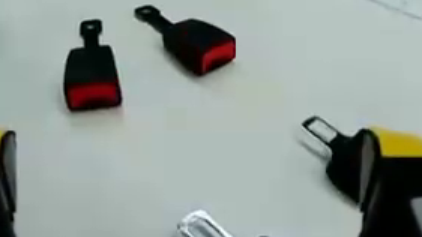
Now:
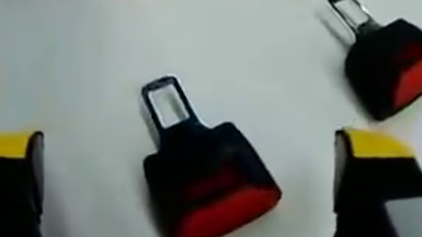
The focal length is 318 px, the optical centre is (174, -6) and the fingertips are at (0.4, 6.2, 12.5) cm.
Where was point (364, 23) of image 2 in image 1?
[334, 138]
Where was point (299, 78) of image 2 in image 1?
[296, 192]
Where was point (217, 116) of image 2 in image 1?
[251, 234]
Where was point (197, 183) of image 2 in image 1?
out of view
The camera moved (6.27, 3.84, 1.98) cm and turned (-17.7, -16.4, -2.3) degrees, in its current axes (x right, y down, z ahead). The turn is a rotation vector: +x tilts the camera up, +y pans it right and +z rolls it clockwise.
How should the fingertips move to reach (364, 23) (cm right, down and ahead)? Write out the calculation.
Same point in image 1: (334, 138)
Lens distortion: too large to triangulate
Depth ≈ 16.8 cm
Right of the camera ≈ 11.5 cm
Down from the camera ≈ 1.8 cm
From the fingertips = (right, down, depth) - fingertips = (11.5, 1.8, 16.8) - (0.4, 6.2, 12.5) = (11.1, -4.4, 4.3) cm
Is that point where the fingertips would close? no
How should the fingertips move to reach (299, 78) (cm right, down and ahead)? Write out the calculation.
Same point in image 1: (296, 192)
Lens distortion: too large to triangulate
Depth ≈ 16.6 cm
Right of the camera ≈ 7.1 cm
Down from the camera ≈ 4.8 cm
From the fingertips = (right, down, depth) - fingertips = (7.1, 4.8, 16.6) - (0.4, 6.2, 12.5) = (6.7, -1.4, 4.1) cm
Is that point where the fingertips would close? no
